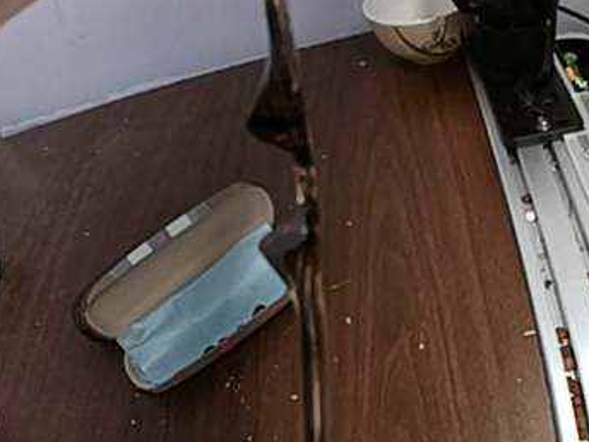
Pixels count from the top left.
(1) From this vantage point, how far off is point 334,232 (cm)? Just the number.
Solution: 44.3
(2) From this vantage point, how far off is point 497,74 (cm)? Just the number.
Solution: 47.7
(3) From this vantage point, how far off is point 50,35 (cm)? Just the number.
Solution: 73.6
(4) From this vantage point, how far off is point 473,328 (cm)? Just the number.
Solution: 34.8
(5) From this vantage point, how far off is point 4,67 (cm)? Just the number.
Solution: 77.9
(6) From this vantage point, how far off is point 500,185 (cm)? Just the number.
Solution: 41.9
